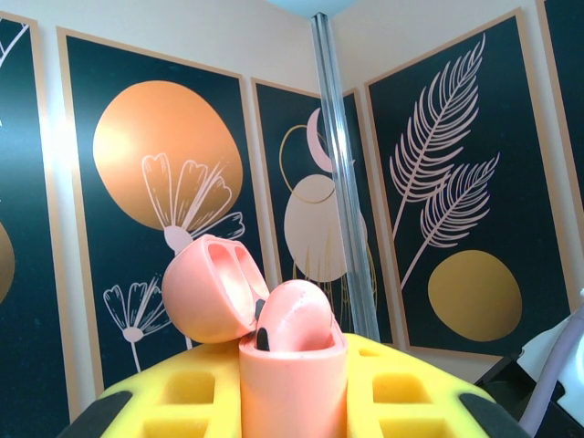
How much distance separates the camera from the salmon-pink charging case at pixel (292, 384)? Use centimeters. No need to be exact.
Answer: 6 centimeters.
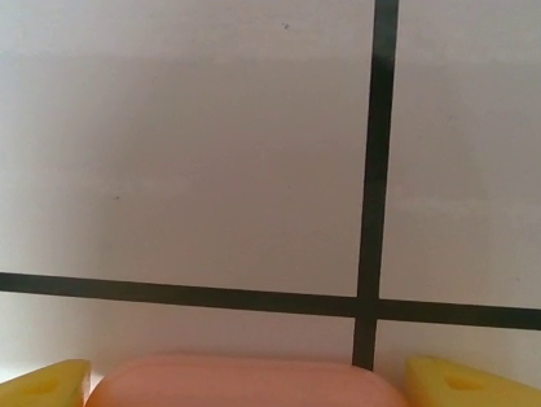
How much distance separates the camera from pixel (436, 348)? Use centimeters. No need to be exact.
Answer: 10 centimeters.
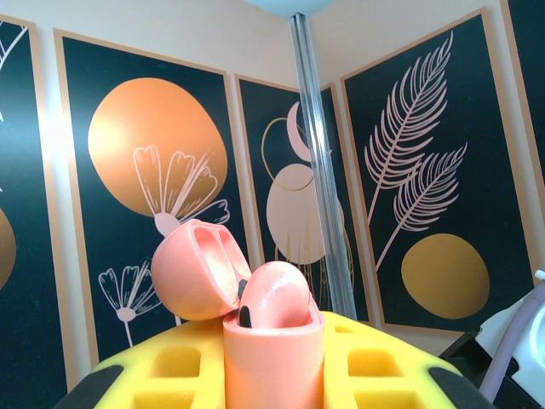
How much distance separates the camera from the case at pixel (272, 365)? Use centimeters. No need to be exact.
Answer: 6 centimeters.
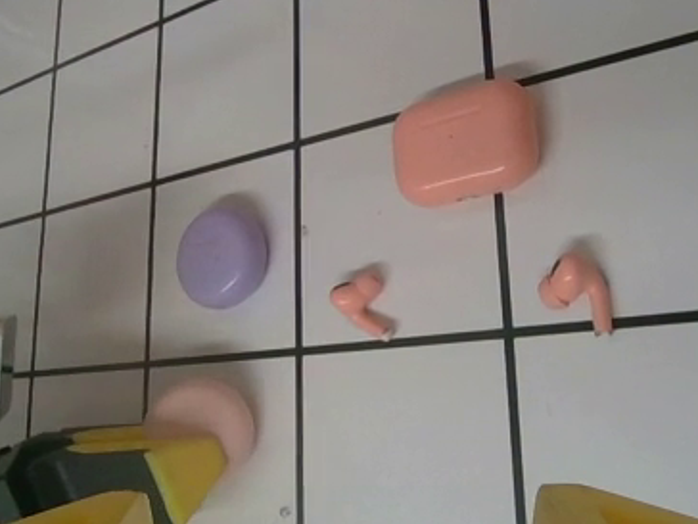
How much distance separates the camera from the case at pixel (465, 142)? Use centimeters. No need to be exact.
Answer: 29 centimeters.
